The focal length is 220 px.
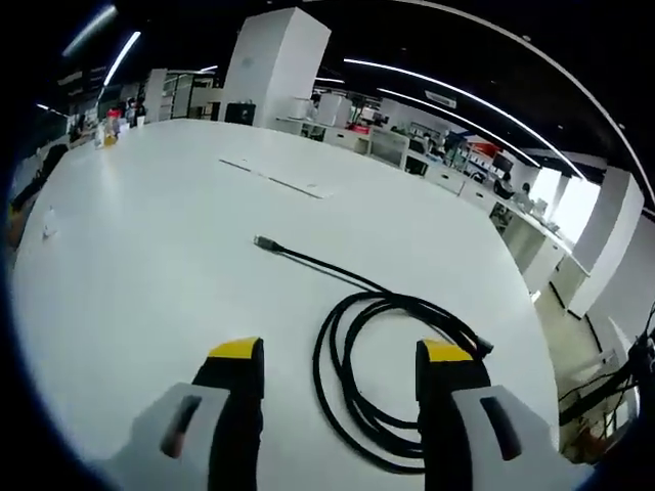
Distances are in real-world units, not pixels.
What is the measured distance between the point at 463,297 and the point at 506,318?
0.268 feet

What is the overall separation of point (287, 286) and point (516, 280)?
0.420 metres

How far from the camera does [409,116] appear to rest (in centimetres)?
481.6

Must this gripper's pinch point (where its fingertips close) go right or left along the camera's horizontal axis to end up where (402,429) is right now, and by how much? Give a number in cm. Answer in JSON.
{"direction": "right", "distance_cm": 3.0}

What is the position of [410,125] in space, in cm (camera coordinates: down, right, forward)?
(-334.8, 193.8, 493.4)

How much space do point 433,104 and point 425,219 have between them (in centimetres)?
594.3

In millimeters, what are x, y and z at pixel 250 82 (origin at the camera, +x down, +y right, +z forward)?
(-2312, -1236, 2138)

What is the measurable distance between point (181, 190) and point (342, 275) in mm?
293

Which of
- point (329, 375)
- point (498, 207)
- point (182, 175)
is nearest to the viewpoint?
point (329, 375)

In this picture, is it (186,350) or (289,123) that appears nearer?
(186,350)

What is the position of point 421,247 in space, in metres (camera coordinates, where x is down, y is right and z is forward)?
(-0.003, 0.124, 0.312)

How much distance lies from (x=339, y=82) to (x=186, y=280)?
22.414 feet

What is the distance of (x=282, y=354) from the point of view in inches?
5.19

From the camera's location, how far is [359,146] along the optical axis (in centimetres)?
210.1

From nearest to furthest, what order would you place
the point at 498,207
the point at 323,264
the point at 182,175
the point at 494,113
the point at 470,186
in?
1. the point at 323,264
2. the point at 182,175
3. the point at 470,186
4. the point at 498,207
5. the point at 494,113

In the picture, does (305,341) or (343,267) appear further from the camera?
(343,267)

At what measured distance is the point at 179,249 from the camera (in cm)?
17.9

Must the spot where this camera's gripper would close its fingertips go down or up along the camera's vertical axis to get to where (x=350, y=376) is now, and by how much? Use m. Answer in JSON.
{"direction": "down", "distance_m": 0.028}

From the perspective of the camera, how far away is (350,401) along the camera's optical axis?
0.110 metres

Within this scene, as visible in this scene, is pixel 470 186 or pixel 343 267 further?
pixel 470 186

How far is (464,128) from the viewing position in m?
4.390

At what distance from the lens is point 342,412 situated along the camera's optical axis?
10.7cm

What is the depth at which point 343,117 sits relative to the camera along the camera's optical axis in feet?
7.196

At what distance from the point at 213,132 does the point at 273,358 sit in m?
1.006

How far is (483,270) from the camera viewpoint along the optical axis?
0.308 m

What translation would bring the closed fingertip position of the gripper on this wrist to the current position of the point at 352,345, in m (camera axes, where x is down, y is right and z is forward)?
(0.016, -0.002, 0.020)

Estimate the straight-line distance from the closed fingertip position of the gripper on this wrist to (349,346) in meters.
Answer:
0.023
